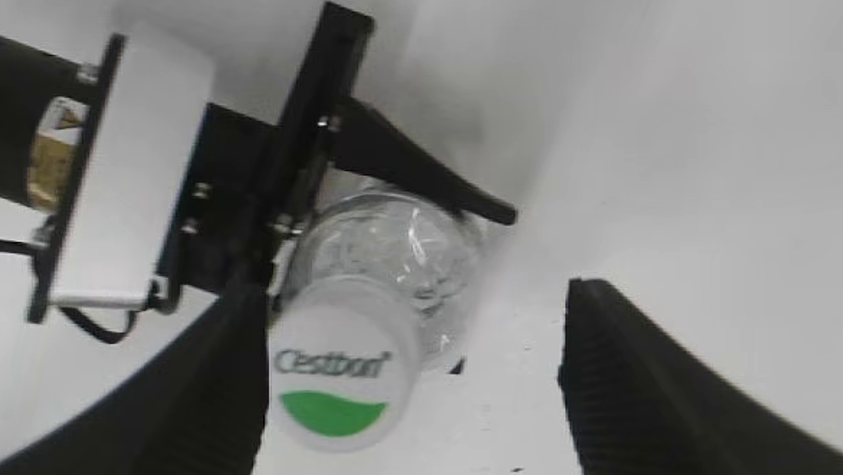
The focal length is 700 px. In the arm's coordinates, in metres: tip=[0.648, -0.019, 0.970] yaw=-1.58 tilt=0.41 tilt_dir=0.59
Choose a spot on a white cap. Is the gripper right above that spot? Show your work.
White cap: pixel (343, 346)
Going straight down, the gripper lands at: (418, 334)
Offset right in the picture ≈ -0.006 m
Offset up in the picture ≈ 0.004 m
Picture right, in the arm's axes = (cos(yaw), sin(yaw)) = (cos(-1.58), sin(-1.58)) = (-0.009, -1.000)
Picture up, in the arm's axes = (-sin(yaw), cos(yaw)) = (1.000, -0.009)
Move = offset right * picture right + offset up * picture up = -0.006 * (-0.009, -1.000) + 0.004 * (1.000, -0.009) = (0.004, 0.006) m
Target = tip + move = (0.648, -0.019) + (0.004, 0.006) = (0.652, -0.013) m
Length of the move = sqrt(0.004^2 + 0.006^2) = 0.007 m
Lined up (within 0.02 m)? 0.007 < 0.02, so yes
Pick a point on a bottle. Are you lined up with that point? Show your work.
Bottle: pixel (368, 321)
Going straight down, the gripper lands at: (418, 334)
Offset right in the picture ≈ -0.002 m
Offset up in the picture ≈ 0.008 m
Picture right, in the arm's axes = (cos(yaw), sin(yaw)) = (cos(-1.58), sin(-1.58)) = (-0.009, -1.000)
Picture up, in the arm's axes = (-sin(yaw), cos(yaw)) = (1.000, -0.009)
Move = offset right * picture right + offset up * picture up = -0.002 * (-0.009, -1.000) + 0.008 * (1.000, -0.009) = (0.008, 0.002) m
Target = tip + move = (0.648, -0.019) + (0.008, 0.002) = (0.656, -0.017) m
Length of the move = sqrt(0.008^2 + 0.002^2) = 0.008 m
Lined up (within 0.02 m)? 0.008 < 0.02, so yes
